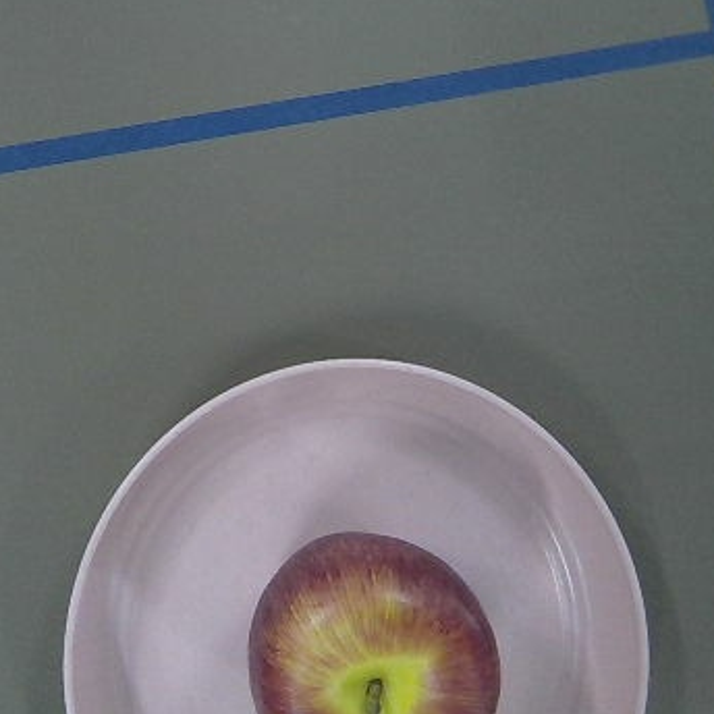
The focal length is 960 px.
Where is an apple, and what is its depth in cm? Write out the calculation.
Pixel: (372, 646)
Edges: (250, 642), (495, 642)
Apparent size = 495 − 250 = 245 px
True size ≈ 7.4 cm
Depth = focal length × true size / apparent size = 960 × 7.4 / 245 = 29.0 cm
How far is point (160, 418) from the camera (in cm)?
35.7
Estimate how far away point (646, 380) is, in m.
0.369
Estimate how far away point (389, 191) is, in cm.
37.0
